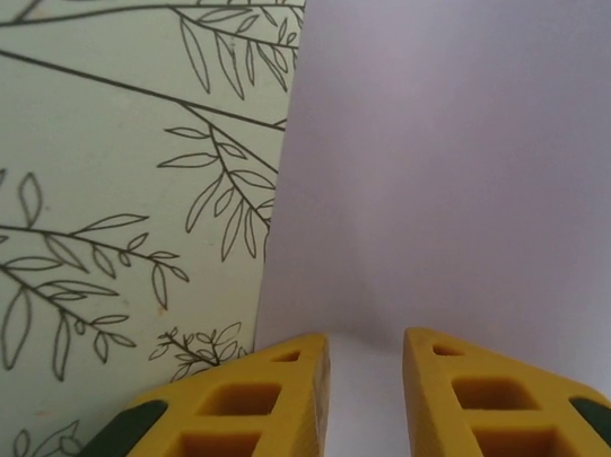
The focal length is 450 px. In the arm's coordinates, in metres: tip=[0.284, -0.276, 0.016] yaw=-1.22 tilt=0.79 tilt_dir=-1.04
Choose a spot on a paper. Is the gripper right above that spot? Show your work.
Paper: at (500, 183)
Going straight down, the gripper lands at: (358, 347)
Error right in the image ≈ 0.034 m
Error up in the image ≈ 0.031 m
Image right, in the arm's axes = (cos(yaw), sin(yaw)) = (cos(-1.22), sin(-1.22)) = (0.344, -0.939)
Image up, in the arm's axes = (-sin(yaw), cos(yaw)) = (0.939, 0.344)
Move = error right * image right + error up * image up = 0.034 * (0.344, -0.939) + 0.031 * (0.939, 0.344) = (0.041, -0.021) m
New position = tip + move = (0.284, -0.276) + (0.041, -0.021) = (0.325, -0.297) m
Length of the move = sqrt(0.041^2 + (-0.021)^2) = 0.046 m
Lined up (within 0.02 m)? 0.046 >= 0.02, so no
